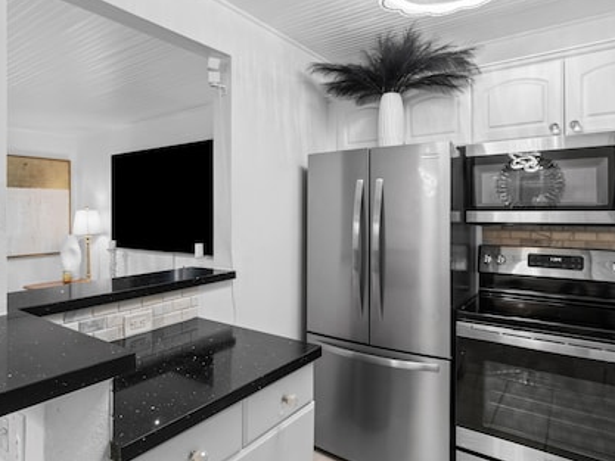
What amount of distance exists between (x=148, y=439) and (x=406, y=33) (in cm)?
241

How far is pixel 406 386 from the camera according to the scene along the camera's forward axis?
2.27 meters

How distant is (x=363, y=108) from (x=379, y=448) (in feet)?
6.65

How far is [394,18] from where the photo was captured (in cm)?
232

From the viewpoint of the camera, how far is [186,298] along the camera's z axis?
1.88m

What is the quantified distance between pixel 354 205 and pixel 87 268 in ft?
13.6

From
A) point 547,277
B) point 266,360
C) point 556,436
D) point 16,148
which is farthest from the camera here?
point 16,148

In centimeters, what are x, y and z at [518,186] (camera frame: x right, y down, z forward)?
(106, -23, 223)

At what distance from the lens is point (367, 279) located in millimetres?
2355

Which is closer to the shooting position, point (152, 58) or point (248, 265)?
point (248, 265)

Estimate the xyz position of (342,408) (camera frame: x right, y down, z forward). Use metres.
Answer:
(0.19, 1.01, 2.48)

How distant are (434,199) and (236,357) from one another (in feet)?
4.15

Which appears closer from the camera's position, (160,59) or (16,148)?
(160,59)

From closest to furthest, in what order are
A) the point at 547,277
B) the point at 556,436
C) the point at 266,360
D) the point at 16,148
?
the point at 266,360 → the point at 556,436 → the point at 547,277 → the point at 16,148

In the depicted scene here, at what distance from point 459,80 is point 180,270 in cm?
185

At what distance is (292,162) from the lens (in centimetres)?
260

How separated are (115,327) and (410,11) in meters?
1.65

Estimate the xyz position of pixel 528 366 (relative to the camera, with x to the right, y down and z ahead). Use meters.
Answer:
(0.99, 0.61, 2.03)

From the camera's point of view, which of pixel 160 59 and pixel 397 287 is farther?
pixel 160 59

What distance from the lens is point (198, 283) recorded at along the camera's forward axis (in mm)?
1861

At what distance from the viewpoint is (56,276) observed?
5241 mm

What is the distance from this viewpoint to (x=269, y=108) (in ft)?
7.78

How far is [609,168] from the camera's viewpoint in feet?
6.69
